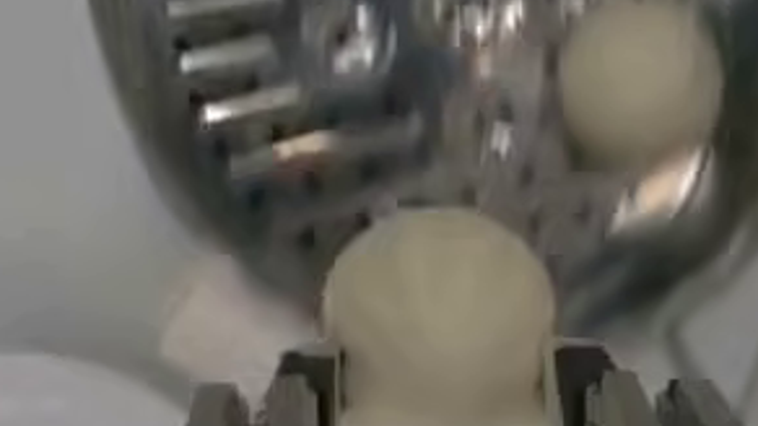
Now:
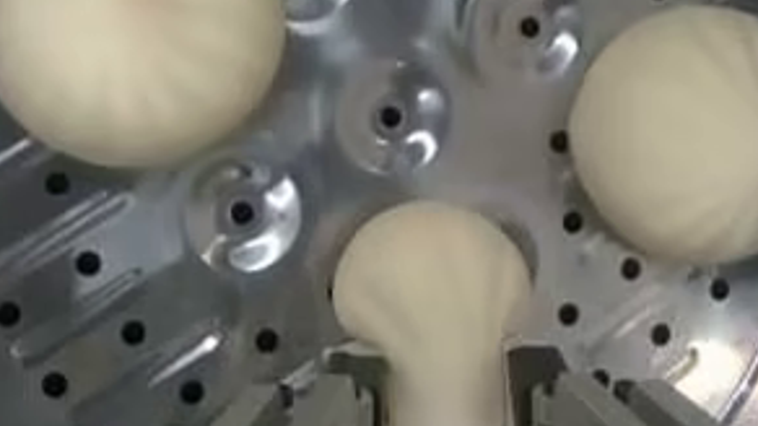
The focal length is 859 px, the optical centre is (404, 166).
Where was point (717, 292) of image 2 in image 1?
[627, 188]
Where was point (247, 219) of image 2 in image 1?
[345, 38]
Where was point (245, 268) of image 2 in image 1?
[333, 70]
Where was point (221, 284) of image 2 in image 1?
[316, 75]
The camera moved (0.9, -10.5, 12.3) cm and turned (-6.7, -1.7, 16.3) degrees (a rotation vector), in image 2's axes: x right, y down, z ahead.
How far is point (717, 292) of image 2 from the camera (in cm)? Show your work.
Same point in image 1: (627, 188)
Lens distortion: small
Without the rotation = (627, 188) rotated by (6.7, 1.7, -16.3) degrees = (639, 20)
Parallax in y = 20 - 292 = -272 px
Pixels from centre = 20 - 166 = -146 px
Depth = (focal length * move down - pixels from centre * move ahead) / parallax = (859 * (-10.5) - (-146) * 12.3) / (-272) = (-9019.5 - (-1795.8)) / (-272) = -7223.7 / (-272) = 26.6 cm
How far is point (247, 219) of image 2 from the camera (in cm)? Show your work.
Same point in image 1: (345, 38)
Lens distortion: small
Without the rotation = (345, 38) rotated by (6.7, 1.7, -16.3) degrees = (321, -46)
Parallax in y = -46 - 219 = -265 px
Pixels from centre = -46 - 166 = -212 px
Depth = (focal length * move down - pixels from centre * move ahead) / parallax = (859 * (-10.5) - (-212) * 12.3) / (-265) = (-9019.5 - (-2607.6)) / (-265) = -6411.9 / (-265) = 24.2 cm
